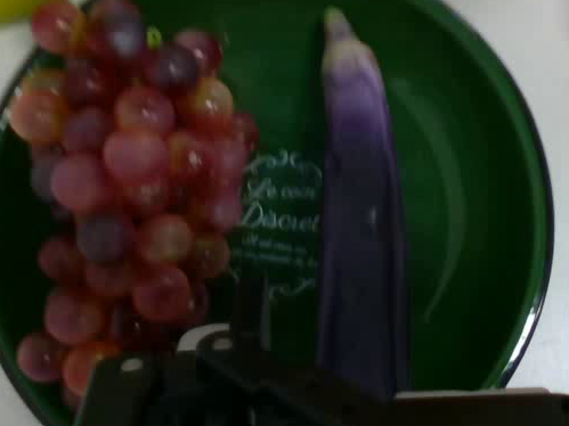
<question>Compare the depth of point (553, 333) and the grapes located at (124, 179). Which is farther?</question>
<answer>point (553, 333)</answer>
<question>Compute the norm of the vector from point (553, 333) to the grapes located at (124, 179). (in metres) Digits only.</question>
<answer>0.186</answer>
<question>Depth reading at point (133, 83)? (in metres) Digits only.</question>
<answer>0.257</answer>
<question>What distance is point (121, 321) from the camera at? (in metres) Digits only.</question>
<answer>0.261</answer>
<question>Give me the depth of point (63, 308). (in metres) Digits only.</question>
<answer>0.263</answer>
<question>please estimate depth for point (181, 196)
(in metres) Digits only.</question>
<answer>0.259</answer>
